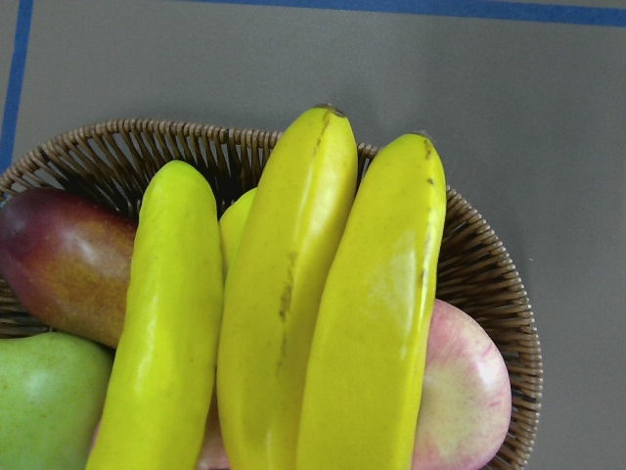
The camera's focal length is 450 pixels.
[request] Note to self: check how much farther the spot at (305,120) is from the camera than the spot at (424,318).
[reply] 0.039 metres
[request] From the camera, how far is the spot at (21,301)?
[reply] 0.223 metres
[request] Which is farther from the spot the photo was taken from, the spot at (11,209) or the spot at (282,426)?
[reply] the spot at (11,209)
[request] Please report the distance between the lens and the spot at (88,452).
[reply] 0.211 metres
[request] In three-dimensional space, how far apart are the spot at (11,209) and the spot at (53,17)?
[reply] 0.143 metres
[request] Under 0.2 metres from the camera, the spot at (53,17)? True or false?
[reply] false
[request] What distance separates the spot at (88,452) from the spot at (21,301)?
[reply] 0.081 metres
